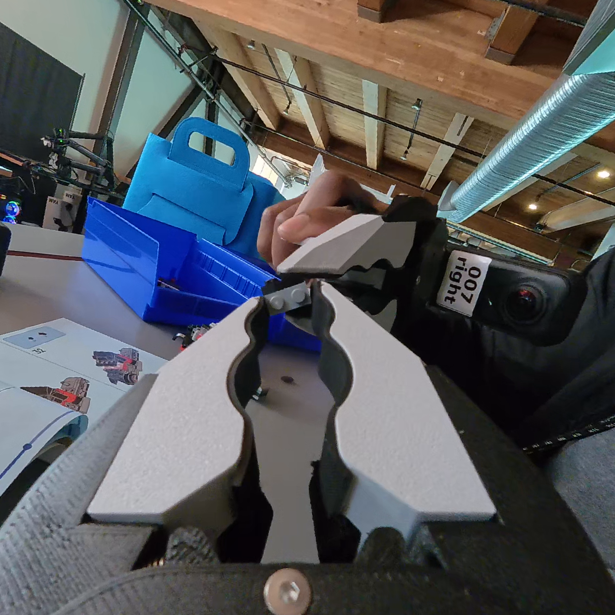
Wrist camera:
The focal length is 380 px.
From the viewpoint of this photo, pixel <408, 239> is 0.218 meters away.
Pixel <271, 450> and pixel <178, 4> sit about 5.272 meters from each other.
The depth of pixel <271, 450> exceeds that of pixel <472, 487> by 0.244 meters.
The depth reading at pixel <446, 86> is 3.755 meters.
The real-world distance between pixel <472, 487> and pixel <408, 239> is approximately 0.168 meters.
